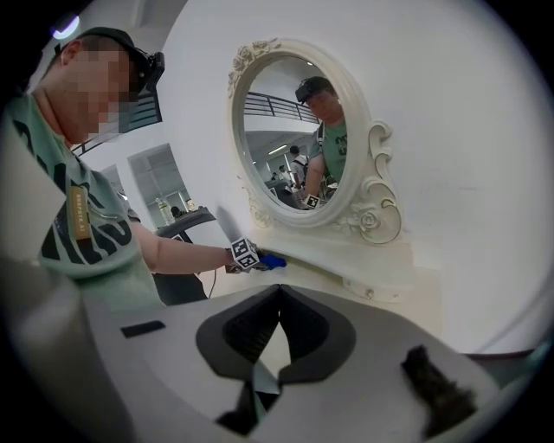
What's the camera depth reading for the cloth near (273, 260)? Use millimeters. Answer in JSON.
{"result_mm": 538}

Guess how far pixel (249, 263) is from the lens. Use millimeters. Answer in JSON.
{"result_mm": 433}

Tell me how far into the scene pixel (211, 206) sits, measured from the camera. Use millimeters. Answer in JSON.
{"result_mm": 1263}

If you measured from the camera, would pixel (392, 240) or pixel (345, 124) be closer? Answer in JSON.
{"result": "pixel (345, 124)"}

